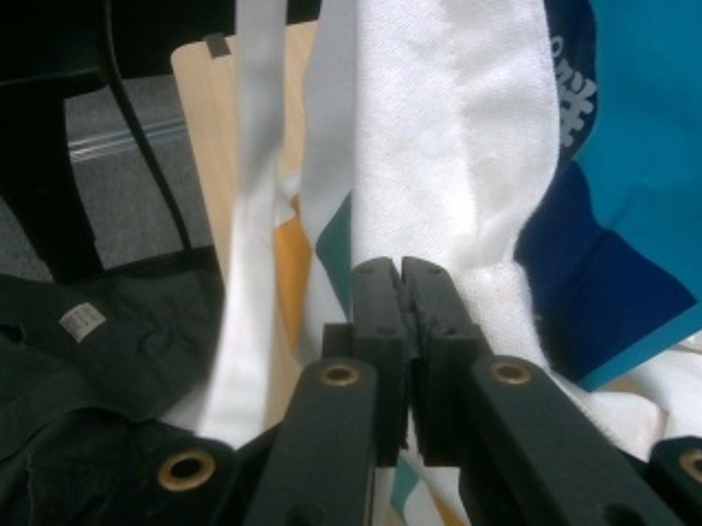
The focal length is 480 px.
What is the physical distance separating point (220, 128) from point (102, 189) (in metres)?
0.97

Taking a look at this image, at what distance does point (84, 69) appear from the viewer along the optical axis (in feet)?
1.27

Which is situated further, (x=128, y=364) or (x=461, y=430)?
(x=128, y=364)

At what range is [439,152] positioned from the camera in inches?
5.98

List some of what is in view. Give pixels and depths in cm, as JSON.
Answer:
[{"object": "cloth", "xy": [413, 189], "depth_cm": 14.7}]

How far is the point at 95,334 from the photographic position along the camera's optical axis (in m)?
0.41

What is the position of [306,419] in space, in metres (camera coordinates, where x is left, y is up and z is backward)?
(0.006, -0.020, -0.061)

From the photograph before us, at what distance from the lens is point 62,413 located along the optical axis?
1.033 ft

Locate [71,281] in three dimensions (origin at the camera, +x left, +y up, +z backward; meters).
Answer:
(0.346, -0.023, -0.587)

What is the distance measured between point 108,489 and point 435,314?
321mm

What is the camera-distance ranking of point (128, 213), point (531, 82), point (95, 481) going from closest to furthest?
1. point (531, 82)
2. point (95, 481)
3. point (128, 213)

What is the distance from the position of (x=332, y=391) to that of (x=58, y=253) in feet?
1.96

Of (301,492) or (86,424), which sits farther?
(86,424)

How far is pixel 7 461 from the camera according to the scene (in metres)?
0.29

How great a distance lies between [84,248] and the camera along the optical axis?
57.1 cm

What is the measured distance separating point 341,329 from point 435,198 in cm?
7.5

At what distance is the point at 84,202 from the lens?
123.1 centimetres

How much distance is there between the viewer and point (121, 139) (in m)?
1.36
